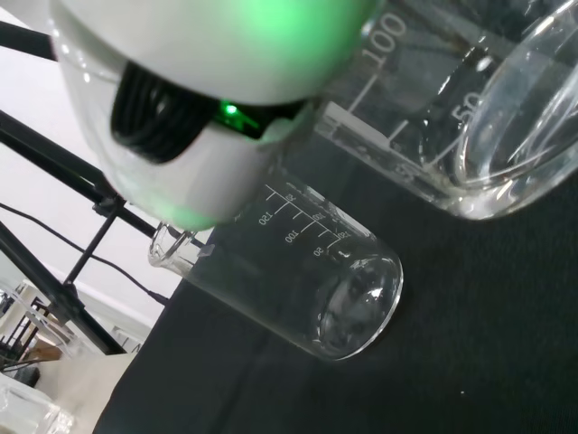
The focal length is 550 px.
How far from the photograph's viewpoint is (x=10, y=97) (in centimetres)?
130.5

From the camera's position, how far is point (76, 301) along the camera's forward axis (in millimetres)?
610

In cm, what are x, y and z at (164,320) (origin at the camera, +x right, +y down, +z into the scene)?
(-11.6, 9.5, 50.9)

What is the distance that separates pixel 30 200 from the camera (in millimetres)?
1471

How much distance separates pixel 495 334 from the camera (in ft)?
0.611

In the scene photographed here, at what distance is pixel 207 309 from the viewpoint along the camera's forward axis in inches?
16.98

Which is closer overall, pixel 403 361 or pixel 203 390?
pixel 403 361

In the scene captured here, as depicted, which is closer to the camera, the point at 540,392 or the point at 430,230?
the point at 540,392

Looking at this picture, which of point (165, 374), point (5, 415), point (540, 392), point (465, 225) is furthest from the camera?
point (5, 415)

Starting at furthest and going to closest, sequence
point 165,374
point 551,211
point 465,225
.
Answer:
1. point 165,374
2. point 465,225
3. point 551,211

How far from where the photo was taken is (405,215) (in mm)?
273

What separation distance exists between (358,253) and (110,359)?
1.377 ft

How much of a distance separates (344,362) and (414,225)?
72 mm

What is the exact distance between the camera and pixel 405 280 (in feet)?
0.798

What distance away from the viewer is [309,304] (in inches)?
10.13

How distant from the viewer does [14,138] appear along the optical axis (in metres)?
0.695

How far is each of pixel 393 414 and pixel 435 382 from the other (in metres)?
0.021

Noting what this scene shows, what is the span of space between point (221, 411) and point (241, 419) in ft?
0.088

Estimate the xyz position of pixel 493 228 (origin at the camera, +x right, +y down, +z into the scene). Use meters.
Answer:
(0.079, 0.004, 0.216)

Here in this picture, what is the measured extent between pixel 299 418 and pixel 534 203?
137mm

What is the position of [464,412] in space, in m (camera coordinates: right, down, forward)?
(0.056, 0.063, 0.179)

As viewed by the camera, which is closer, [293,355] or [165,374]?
[293,355]

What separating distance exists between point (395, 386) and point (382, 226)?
9.5 centimetres
